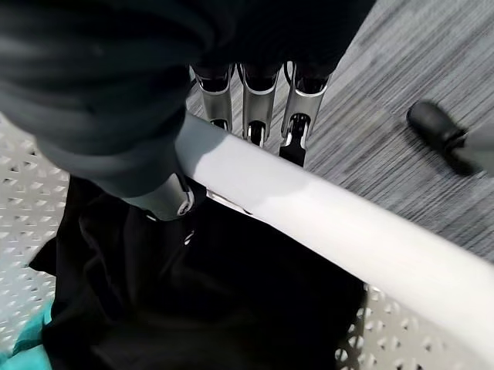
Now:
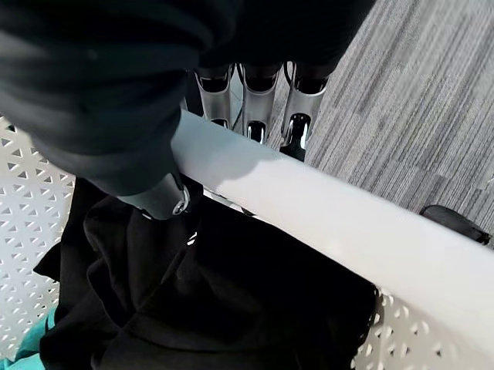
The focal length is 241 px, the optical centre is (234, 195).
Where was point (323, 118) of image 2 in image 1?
hidden
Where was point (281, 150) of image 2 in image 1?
on the gripper
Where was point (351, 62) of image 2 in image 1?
out of view
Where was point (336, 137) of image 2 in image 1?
hidden
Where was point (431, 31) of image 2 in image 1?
out of view
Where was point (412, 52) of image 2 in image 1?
out of view
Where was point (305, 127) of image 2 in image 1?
on the gripper
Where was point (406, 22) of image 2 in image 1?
out of view
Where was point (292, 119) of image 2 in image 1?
on the gripper
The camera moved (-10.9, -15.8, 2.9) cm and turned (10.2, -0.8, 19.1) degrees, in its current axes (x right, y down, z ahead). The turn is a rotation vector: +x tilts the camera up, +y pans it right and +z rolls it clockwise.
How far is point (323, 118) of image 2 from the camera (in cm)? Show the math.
Match in image 1: hidden, so can't triangulate
Estimated depth ≈ 67.3 cm
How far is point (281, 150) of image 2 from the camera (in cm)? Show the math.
Match in image 1: it moves with the camera, so can't triangulate
Estimated depth ≈ 14.8 cm
